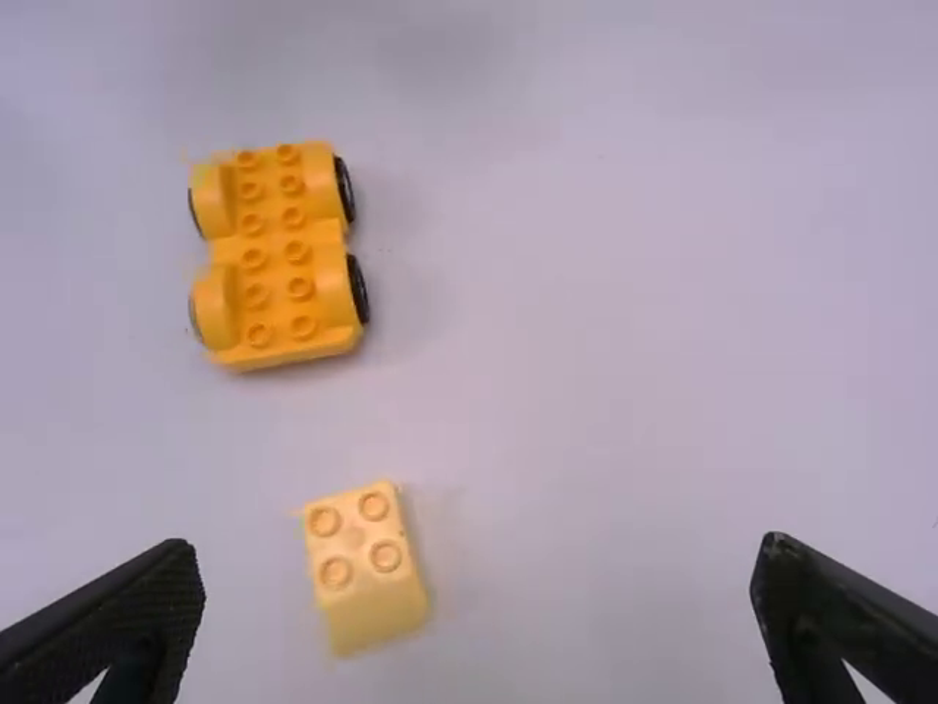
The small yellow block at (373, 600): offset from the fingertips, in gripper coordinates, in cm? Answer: It's 3.0 cm to the left, 6.7 cm down and 5.2 cm forward.
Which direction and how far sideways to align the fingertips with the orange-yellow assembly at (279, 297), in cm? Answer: Should be 7.2 cm to the left.
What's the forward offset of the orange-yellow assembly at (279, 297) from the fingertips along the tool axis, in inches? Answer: Around 5.1 in to go.
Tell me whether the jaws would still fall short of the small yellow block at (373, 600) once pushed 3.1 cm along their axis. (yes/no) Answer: yes
